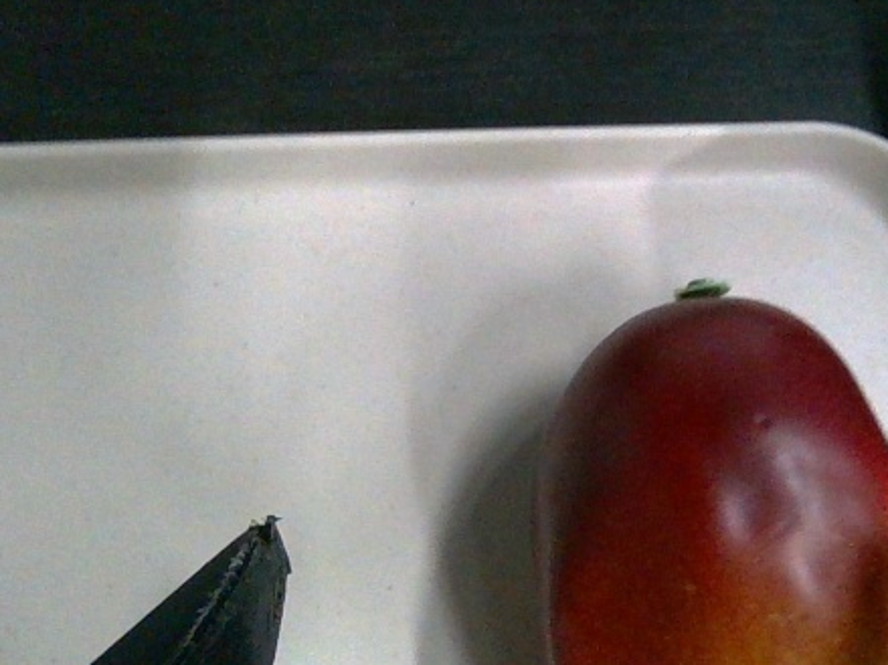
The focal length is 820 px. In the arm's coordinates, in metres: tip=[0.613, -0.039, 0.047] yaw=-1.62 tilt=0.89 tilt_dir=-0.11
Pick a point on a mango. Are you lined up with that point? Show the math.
Mango: pixel (761, 575)
Going straight down, the gripper lands at: (598, 542)
Offset right in the picture ≈ 0.019 m
Offset up in the picture ≈ -0.005 m
Picture right, in the arm's axes = (cos(yaw), sin(yaw)) = (cos(-1.62), sin(-1.62)) = (-0.049, -0.999)
Picture up, in the arm's axes = (-sin(yaw), cos(yaw)) = (0.999, -0.049)
Move = offset right × picture right + offset up × picture up = 0.019 × (-0.049, -0.999) + (-0.005) × (0.999, -0.049) = (-0.006, -0.019) m
Goal = tip + move = (0.613, -0.039) + (-0.006, -0.019) = (0.607, -0.058) m
Length of the move = √((-0.006)² + (-0.019)²) = 0.01992 m
Lined up (within 0.02 m)? 0.01992 < 0.02, so yes
